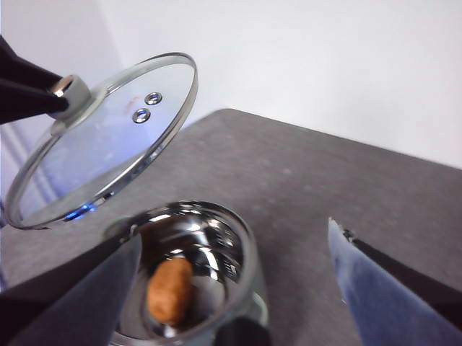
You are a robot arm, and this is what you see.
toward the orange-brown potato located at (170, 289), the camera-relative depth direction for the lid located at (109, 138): farther
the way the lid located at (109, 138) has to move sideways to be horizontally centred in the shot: right.
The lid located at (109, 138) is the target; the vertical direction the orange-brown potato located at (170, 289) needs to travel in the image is up.
